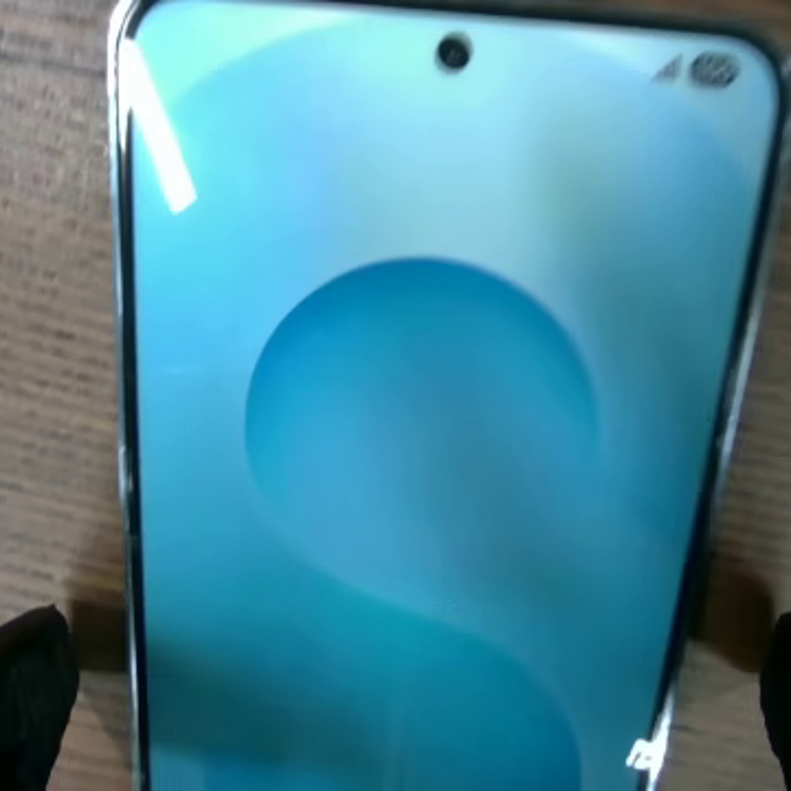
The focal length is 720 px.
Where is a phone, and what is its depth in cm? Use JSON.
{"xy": [444, 196], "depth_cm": 7.7}
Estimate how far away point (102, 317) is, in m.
0.087
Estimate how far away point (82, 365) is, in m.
0.089
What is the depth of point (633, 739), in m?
0.097
